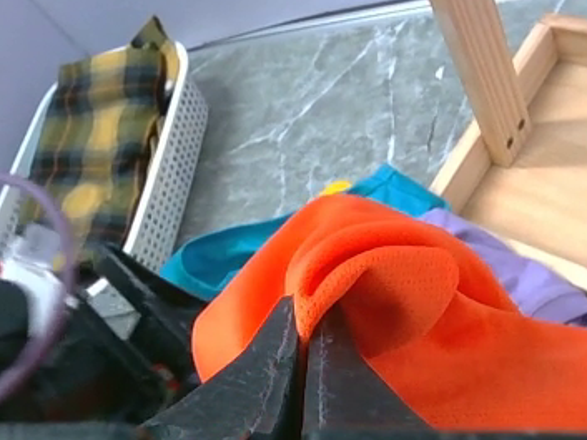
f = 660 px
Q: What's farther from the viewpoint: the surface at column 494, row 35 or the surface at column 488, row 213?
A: The surface at column 488, row 213
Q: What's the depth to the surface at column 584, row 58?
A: 0.591 m
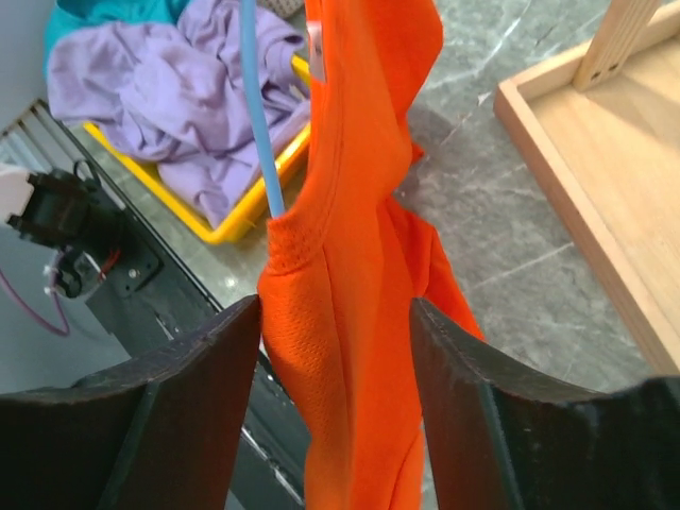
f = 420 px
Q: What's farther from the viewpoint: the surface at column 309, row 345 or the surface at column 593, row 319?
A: The surface at column 593, row 319
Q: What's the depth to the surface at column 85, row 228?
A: 0.512 m
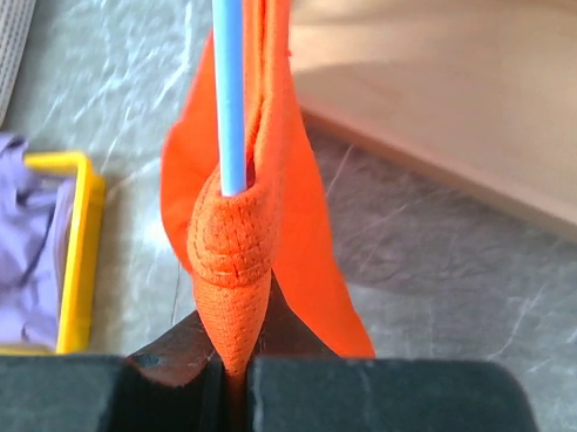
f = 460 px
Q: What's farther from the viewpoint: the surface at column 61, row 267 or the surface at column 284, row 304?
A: The surface at column 61, row 267
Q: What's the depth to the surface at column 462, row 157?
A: 0.491 m
